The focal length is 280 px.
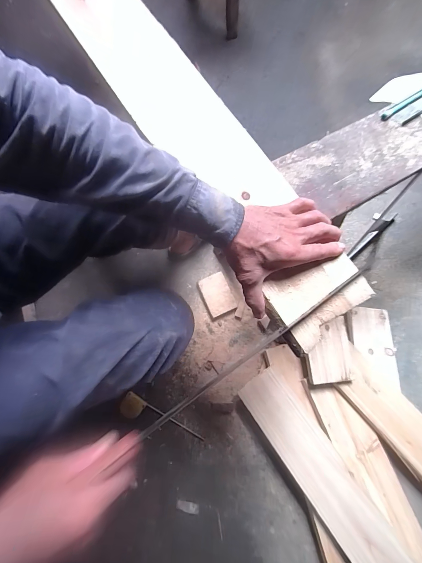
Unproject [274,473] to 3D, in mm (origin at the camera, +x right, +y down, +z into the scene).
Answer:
(166, 497, 750)

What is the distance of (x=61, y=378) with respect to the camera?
32.8cm

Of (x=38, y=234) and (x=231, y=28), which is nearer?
(x=38, y=234)

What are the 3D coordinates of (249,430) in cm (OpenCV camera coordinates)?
(10.6, 40.1, 77.4)

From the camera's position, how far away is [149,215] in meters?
0.32

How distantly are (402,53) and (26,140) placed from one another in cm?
173.3

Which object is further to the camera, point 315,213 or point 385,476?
point 385,476

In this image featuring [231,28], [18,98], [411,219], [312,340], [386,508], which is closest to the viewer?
[18,98]

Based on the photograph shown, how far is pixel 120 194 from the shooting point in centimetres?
27.7

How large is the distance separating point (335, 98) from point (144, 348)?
125.8cm

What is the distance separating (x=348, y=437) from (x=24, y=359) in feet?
2.49

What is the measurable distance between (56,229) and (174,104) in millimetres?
279

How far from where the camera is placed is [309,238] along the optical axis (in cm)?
34.4

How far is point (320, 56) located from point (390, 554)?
5.571 ft

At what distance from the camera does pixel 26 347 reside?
0.35 metres

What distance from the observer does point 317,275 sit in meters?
0.36

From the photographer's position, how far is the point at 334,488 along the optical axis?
27.12 inches

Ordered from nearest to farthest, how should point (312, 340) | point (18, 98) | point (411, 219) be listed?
point (18, 98) → point (312, 340) → point (411, 219)

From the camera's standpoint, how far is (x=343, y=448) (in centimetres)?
71.9

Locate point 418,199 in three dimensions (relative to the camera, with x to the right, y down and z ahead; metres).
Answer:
(0.786, -0.314, 1.023)

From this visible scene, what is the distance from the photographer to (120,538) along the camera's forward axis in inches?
27.27

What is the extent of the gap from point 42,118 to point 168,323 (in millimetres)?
254
